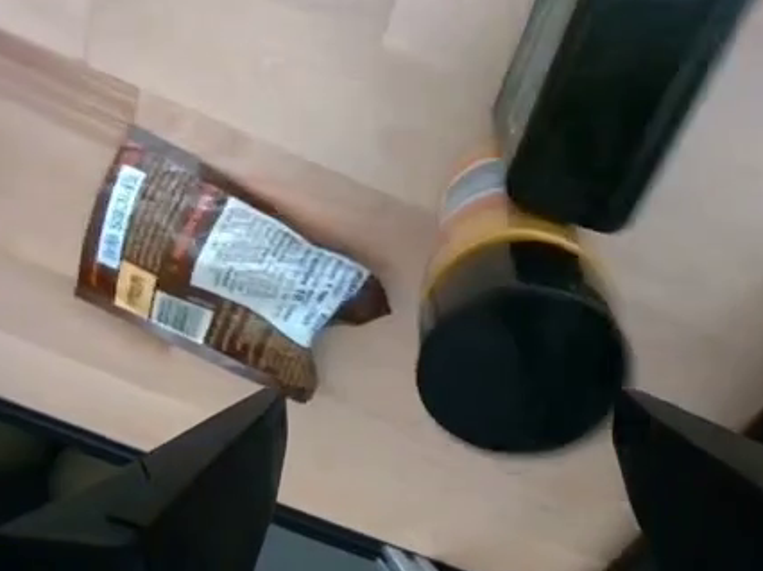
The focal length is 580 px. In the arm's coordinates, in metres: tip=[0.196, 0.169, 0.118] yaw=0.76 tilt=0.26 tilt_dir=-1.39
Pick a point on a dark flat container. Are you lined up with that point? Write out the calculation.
Dark flat container: pixel (618, 93)
Spot straight below the gripper: (455, 380)
Error right in the image ≈ 0.027 m
Error up in the image ≈ 0.049 m
Image right, in the arm's axes = (cos(yaw), sin(yaw)) = (cos(0.76), sin(0.76)) = (0.725, 0.689)
Image up, in the arm's axes = (-sin(yaw), cos(yaw)) = (-0.689, 0.725)
Move = error right × image right + error up × image up = 0.027 × (0.725, 0.689) + 0.049 × (-0.689, 0.725) = (-0.014, 0.054) m
Target = tip + move = (0.196, 0.169) + (-0.014, 0.054) = (0.182, 0.223) m
Length of the move = √((-0.014)² + 0.054²) = 0.056 m
Lined up (within 0.02 m)? 0.056 ≥ 0.02, so no
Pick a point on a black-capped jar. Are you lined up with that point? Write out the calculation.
Black-capped jar: pixel (516, 351)
Spot straight below the gripper: (455, 380)
Error right in the image ≈ 0.011 m
Error up in the image ≈ 0.007 m
Image right, in the arm's axes = (cos(yaw), sin(yaw)) = (cos(0.76), sin(0.76)) = (0.725, 0.689)
Image up, in the arm's axes = (-sin(yaw), cos(yaw)) = (-0.689, 0.725)
Move = error right × image right + error up × image up = 0.011 × (0.725, 0.689) + 0.007 × (-0.689, 0.725) = (0.003, 0.013) m
Target = tip + move = (0.196, 0.169) + (0.003, 0.013) = (0.199, 0.182) m
Length of the move = √(0.003² + 0.013²) = 0.013 m
Lined up (within 0.02 m)? 0.013 < 0.02, so yes
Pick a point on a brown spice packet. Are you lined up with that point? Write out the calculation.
Brown spice packet: pixel (230, 271)
Spot straight below the gripper: (455, 380)
Error right in the image ≈ -0.092 m
Error up in the image ≈ -0.037 m, after correcting for the viewing angle (in raw pixels, the point is above the landing spot)
Image right, in the arm's axes = (cos(yaw), sin(yaw)) = (cos(0.76), sin(0.76)) = (0.725, 0.689)
Image up, in the arm's axes = (-sin(yaw), cos(yaw)) = (-0.689, 0.725)
Move = error right × image right + error up × image up = -0.092 × (0.725, 0.689) + (-0.037) × (-0.689, 0.725) = (-0.041, -0.090) m
Target = tip + move = (0.196, 0.169) + (-0.041, -0.090) = (0.155, 0.079) m
Length of the move = √((-0.041)² + (-0.090)²) = 0.099 m
Lined up (within 0.02 m)? 0.099 ≥ 0.02, so no
